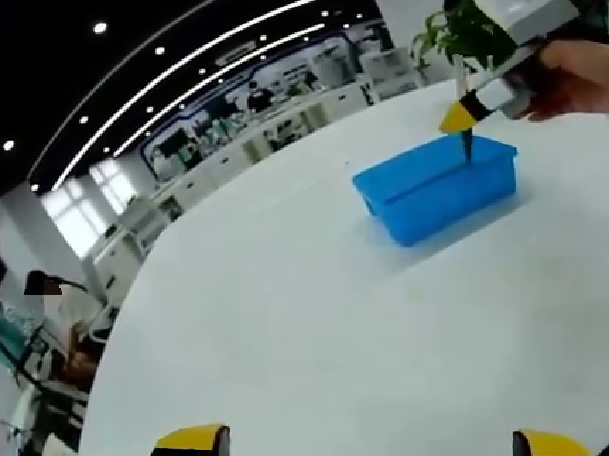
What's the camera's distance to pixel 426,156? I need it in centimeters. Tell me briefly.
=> Maybe 35.8 centimeters.
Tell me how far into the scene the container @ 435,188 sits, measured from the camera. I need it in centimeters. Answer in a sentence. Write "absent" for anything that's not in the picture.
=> Its depth is about 25.9 centimeters.
